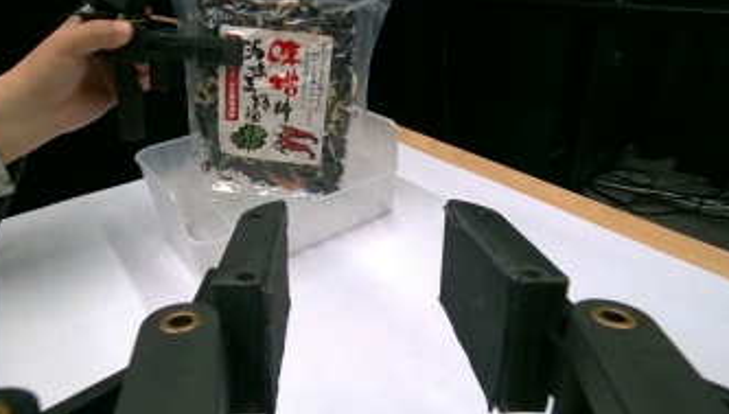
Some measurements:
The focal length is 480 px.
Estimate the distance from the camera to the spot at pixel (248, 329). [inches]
2.8
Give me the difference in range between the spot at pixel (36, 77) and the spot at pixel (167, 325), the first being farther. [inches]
12.2
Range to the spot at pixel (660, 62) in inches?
75.4
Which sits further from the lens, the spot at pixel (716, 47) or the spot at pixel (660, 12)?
spot at pixel (716, 47)
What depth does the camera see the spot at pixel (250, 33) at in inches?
15.8
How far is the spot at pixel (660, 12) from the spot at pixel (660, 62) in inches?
41.8
